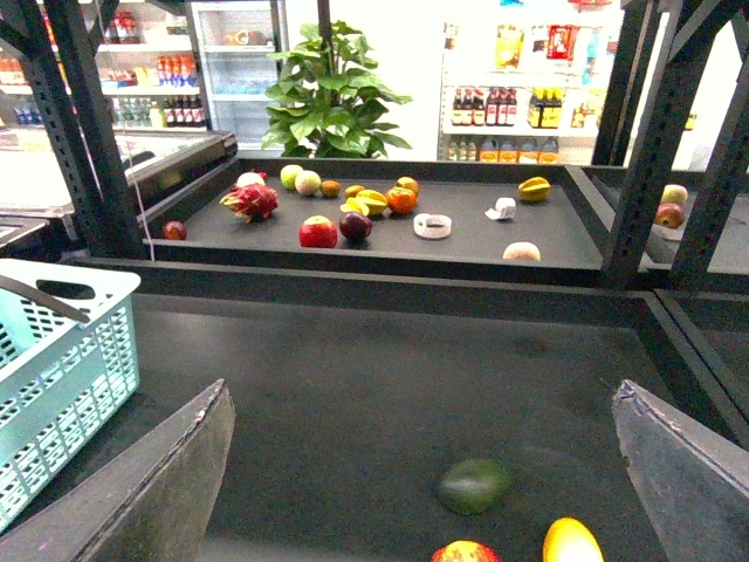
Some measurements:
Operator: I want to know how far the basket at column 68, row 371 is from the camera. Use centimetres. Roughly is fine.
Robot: 54 centimetres
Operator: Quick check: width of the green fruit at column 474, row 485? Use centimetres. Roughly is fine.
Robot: 8 centimetres
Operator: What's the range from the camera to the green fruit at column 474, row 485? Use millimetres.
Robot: 532 millimetres
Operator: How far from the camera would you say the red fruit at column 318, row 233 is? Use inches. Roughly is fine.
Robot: 44 inches
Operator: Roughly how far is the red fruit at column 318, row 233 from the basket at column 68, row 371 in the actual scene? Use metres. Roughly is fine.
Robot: 0.65 metres
